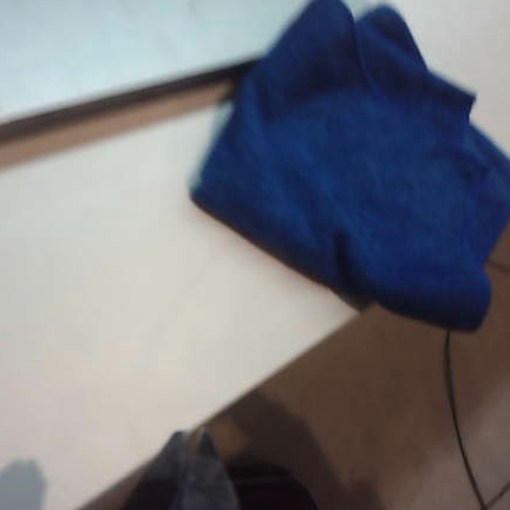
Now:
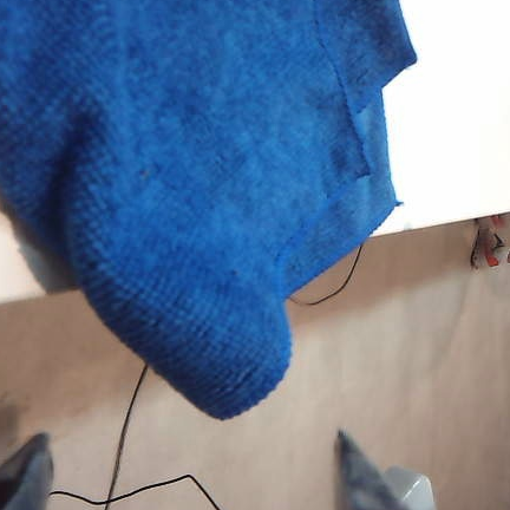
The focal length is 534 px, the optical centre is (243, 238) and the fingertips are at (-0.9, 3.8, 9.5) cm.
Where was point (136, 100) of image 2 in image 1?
[349, 215]
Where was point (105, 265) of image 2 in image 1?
[377, 282]
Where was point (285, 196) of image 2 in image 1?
[444, 211]
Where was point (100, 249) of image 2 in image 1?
[372, 277]
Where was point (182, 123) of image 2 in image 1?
[372, 211]
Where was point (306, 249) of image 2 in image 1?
[478, 228]
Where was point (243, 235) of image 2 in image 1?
[434, 242]
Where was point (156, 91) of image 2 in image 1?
[354, 206]
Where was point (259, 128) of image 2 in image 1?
[408, 189]
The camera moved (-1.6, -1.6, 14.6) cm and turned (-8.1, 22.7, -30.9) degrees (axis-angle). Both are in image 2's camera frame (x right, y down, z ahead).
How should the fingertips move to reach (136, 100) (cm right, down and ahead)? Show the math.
Same point in image 1: (349, 215)
Lens distortion: small
Corrected for the turn = (349, 215) rotated by (8.1, -22.7, 30.9) degrees = (162, 143)
Disparity in y = 143 − 100 = 43 px
Pixels from centre = 143 − 238 = -95 px
Depth = (focal length × move down − pixels from centre × move ahead) / disparity = (534 × (-1.6) − (-95) × 14.6) / 43 = (-854.4 − (-1387)) / 43 = 532.6 / 43 = 12.4 cm
Right of the camera = (x − centre x) × depth / focal length = (136 − 243) × 12.4 / 534 = -2.5 cm
Down from the camera = (y − centre y) × depth / focal length = (100 − 238) × 12.4 / 534 = -3.2 cm
Offset = (right, down, depth) − fingertips = (-2.5, -3.2, 12.4) − (-0.9, 3.8, 9.5) = (-1.6, -7.0, 2.9) cm
Would closing now pinch that exact spot? no
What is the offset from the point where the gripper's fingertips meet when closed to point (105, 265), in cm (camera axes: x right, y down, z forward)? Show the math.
Same point in image 1: (377, 282)
Lens distortion: small
Corrected for the turn = (377, 282) rotated by (8.1, -22.7, 30.9) degrees = (151, 214)
Disparity in y = 214 − 265 = -51 px
Pixels from centre = 214 − 238 = -24 px
Depth = (focal length × move down − pixels from centre × move ahead) / disparity = (534 × (-1.6) − (-24) × 14.6) / (-51) = (-854.4 − (-350.4)) / (-51) = -504 / (-51) = 9.9 cm
Right of the camera = (x − centre x) × depth / focal length = (105 − 243) × 9.9 / 534 = -2.6 cm
Down from the camera = (y − centre y) × depth / focal length = (265 − 238) × 9.9 / 534 = 0.5 cm
Offset = (right, down, depth) − fingertips = (-2.6, 0.5, 9.9) − (-0.9, 3.8, 9.5) = (-1.7, -3.3, 0.4) cm
Would closing now pinch that exact spot? no
